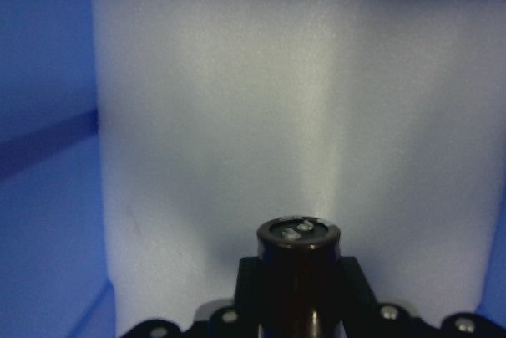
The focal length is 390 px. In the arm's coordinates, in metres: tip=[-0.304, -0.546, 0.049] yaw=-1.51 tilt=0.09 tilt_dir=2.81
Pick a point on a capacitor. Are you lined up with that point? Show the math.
Capacitor: at (298, 254)
Where the gripper would land: (296, 249)
Offset right in the picture ≈ -0.001 m
Offset up in the picture ≈ 0.027 m
Picture right, in the arm's axes = (cos(yaw), sin(yaw)) = (cos(-1.51), sin(-1.51)) = (0.061, -0.998)
Picture up, in the arm's axes = (-sin(yaw), cos(yaw)) = (0.998, 0.061)
Move = offset right × picture right + offset up × picture up = -0.001 × (0.061, -0.998) + 0.027 × (0.998, 0.061) = (0.027, 0.003) m
Target = tip + move = (-0.304, -0.546) + (0.027, 0.003) = (-0.277, -0.543) m
Length of the move = √(0.027² + 0.003²) = 0.027 m
Lined up (within 0.02 m)? 0.027 ≥ 0.02, so no
